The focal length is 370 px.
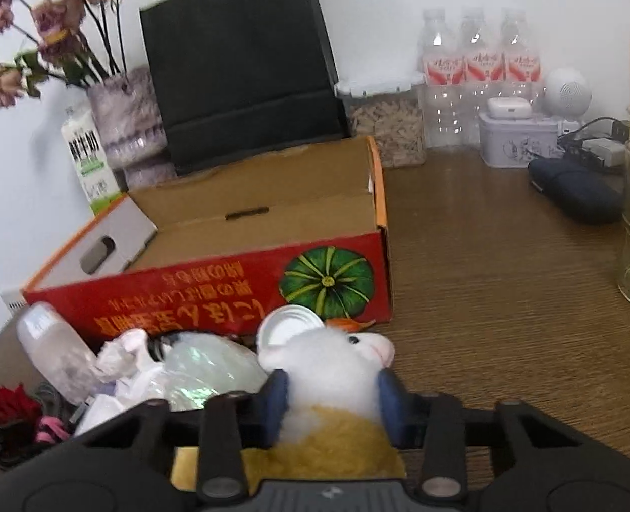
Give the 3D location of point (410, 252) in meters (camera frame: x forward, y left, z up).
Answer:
(0.305, -0.079, 0.004)

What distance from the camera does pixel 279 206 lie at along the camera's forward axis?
1.409 feet

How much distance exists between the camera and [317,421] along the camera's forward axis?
106mm

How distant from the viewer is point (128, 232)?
42.4cm

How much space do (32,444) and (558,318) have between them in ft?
1.18

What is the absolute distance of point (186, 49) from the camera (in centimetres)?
42.9

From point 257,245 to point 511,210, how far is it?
0.26 m

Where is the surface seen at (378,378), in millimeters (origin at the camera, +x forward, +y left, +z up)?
(120, -21, -41)

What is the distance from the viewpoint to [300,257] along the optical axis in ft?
0.68

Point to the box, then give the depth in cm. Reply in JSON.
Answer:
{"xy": [212, 279], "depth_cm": 22.0}

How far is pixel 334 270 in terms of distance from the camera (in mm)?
212

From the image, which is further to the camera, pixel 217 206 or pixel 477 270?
pixel 217 206

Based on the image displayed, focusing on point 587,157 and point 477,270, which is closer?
point 477,270

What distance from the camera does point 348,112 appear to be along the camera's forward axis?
0.46 m

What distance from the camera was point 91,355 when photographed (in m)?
0.22

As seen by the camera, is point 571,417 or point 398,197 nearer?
point 571,417

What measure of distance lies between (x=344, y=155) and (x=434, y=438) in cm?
35.5

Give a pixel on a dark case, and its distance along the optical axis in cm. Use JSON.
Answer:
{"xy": [573, 188], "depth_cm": 29.6}

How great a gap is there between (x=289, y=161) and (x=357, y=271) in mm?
228

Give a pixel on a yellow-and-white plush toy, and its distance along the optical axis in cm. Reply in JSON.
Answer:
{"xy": [332, 369], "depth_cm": 12.2}
